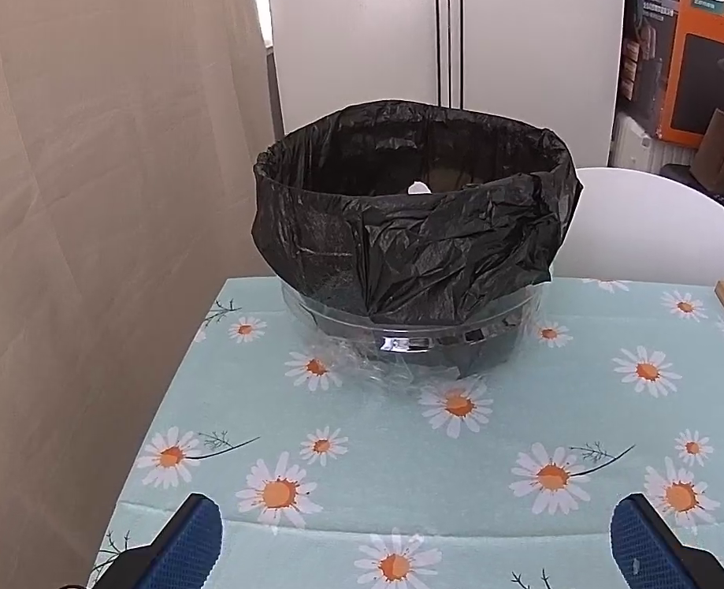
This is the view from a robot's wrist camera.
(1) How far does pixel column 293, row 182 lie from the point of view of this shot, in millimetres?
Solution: 419mm
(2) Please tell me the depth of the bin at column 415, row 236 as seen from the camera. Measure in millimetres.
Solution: 270mm
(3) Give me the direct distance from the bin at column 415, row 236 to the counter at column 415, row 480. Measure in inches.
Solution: 7in
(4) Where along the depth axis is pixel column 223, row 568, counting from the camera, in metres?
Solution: 0.29m
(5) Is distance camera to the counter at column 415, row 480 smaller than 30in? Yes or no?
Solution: yes
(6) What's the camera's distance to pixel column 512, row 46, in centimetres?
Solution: 120cm
